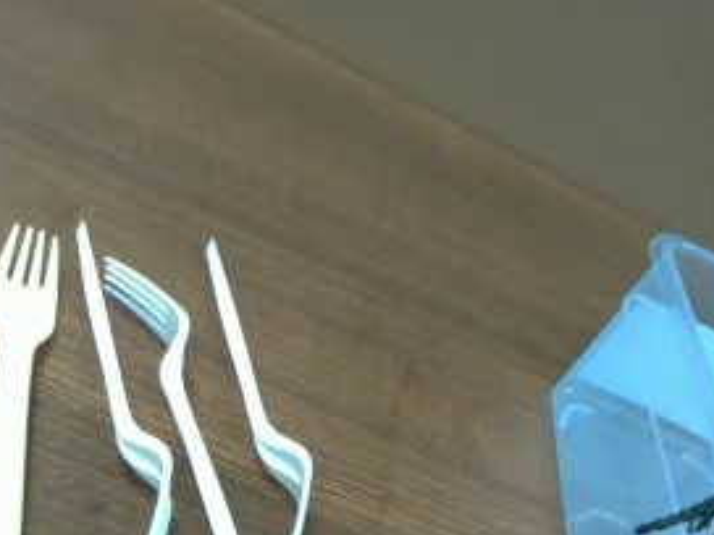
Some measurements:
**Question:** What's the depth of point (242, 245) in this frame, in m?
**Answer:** 0.402 metres.

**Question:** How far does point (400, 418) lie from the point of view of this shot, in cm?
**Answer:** 36.9 centimetres.

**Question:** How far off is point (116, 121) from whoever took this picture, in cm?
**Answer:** 42.5 centimetres.

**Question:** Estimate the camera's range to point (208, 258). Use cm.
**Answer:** 38.3 centimetres.

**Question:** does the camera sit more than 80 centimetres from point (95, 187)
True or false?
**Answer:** False.

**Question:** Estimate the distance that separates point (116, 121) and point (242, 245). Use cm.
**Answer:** 9.6 centimetres.

